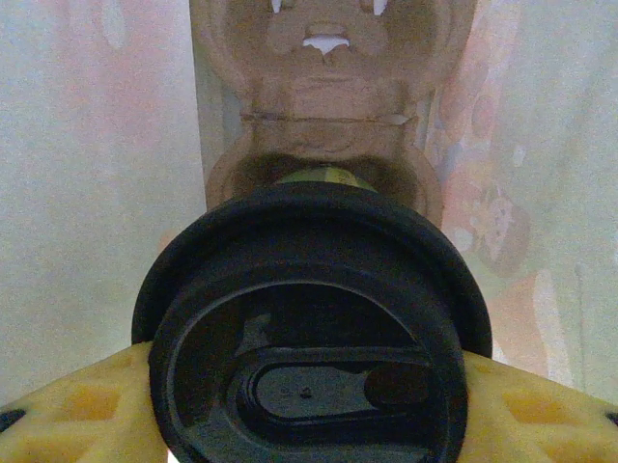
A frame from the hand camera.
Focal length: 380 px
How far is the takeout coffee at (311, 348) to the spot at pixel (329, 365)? The Euclidean distance from the takeout coffee at (311, 348) to the spot at pixel (329, 365) measures 0.6 centimetres.
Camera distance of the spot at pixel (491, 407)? The spot at pixel (491, 407) sits 6.9 centimetres from the camera.
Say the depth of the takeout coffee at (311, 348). From the viewpoint of this photo, the takeout coffee at (311, 348) is 7.7 centimetres away.
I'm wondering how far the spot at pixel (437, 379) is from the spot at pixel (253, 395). Straight-line distance, the spot at pixel (253, 395) to the spot at pixel (437, 379): 3.9 centimetres.
